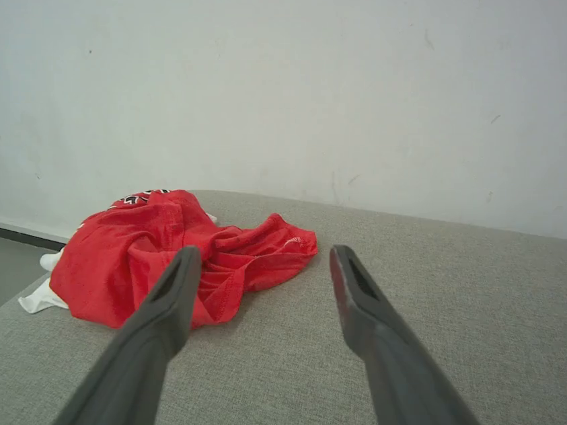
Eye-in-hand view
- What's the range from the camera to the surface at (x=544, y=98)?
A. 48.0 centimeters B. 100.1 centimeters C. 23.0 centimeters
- A.
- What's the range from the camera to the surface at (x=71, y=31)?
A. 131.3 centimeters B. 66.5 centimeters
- B.
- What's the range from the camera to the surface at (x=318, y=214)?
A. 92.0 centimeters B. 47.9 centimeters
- B.
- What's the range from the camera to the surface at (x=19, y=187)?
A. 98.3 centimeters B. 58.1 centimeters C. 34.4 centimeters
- A.
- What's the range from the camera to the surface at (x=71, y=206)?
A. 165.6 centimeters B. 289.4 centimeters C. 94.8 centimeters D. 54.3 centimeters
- C.
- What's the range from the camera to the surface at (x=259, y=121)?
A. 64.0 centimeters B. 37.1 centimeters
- A.
